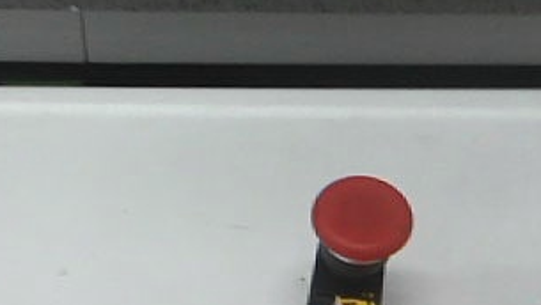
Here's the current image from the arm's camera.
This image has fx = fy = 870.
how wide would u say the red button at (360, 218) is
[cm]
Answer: 3.7 centimetres
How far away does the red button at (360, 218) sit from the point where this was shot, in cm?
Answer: 33.1 centimetres
